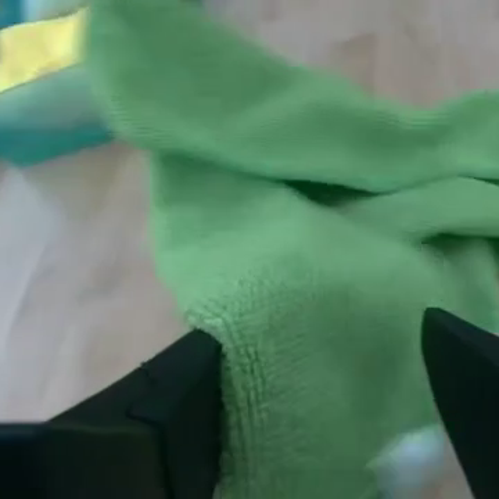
Which side of the frame should the arm head for if it wants to avoid the green towel seen at <351, 207>: left or right?
left
Which way should the gripper drift, left or right, to steer clear of the yellow towel seen at <36, 46>?
right
